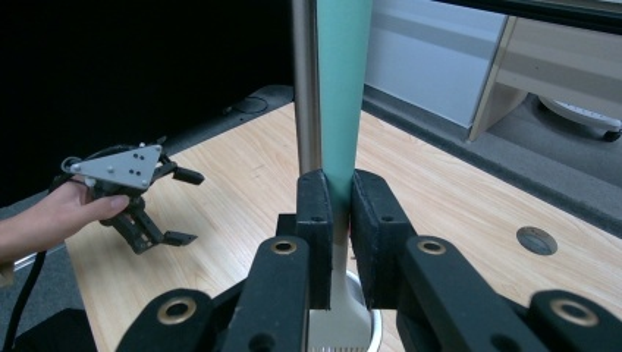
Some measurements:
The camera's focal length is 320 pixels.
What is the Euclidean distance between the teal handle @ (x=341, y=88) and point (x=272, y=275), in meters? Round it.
0.05
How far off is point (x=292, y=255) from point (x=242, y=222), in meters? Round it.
0.44
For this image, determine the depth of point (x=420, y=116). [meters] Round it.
1.76
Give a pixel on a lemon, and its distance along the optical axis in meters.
Not visible
